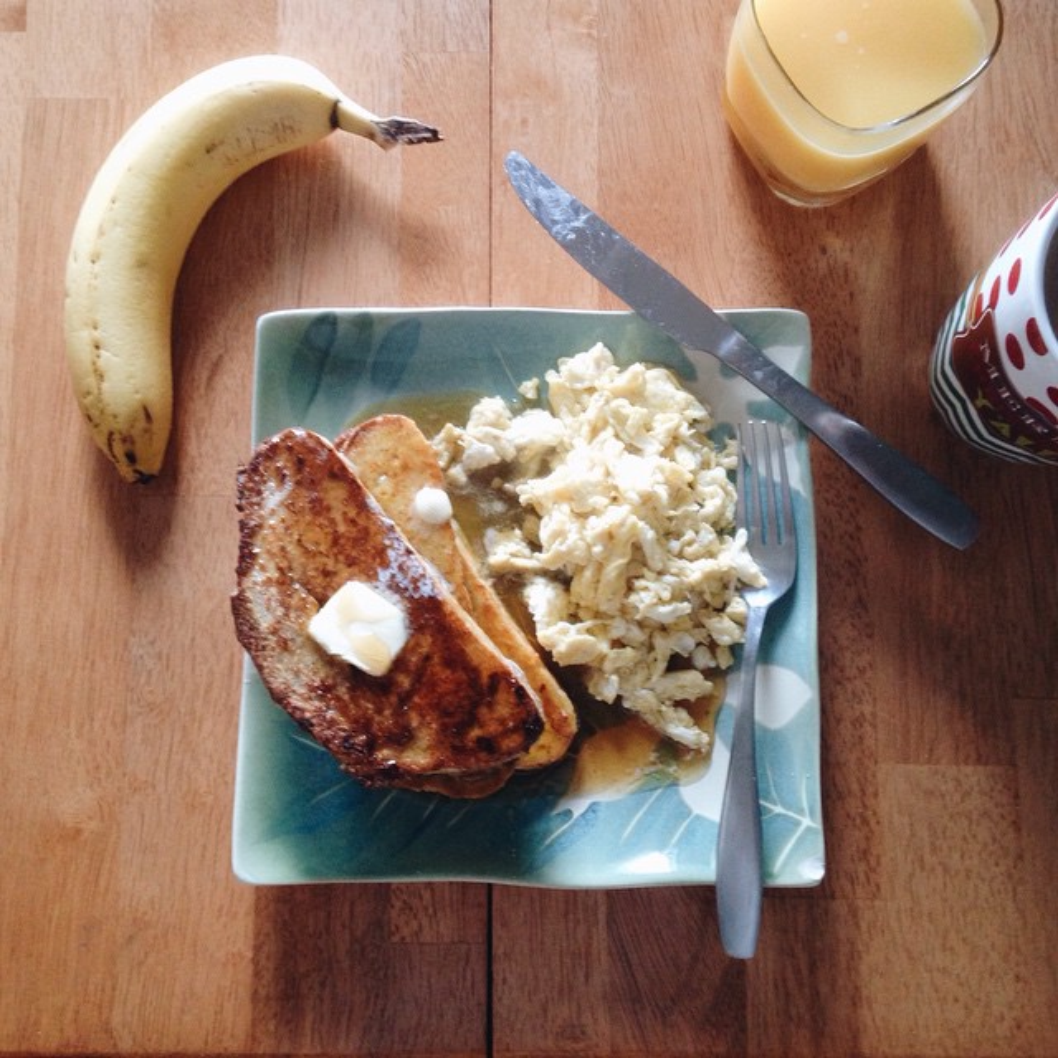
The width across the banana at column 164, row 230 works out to 42 millimeters.
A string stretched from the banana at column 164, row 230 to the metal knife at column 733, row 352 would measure 219 millimeters.
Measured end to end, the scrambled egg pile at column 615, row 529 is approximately 147 millimeters.
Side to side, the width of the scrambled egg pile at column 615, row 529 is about 96 millimeters.
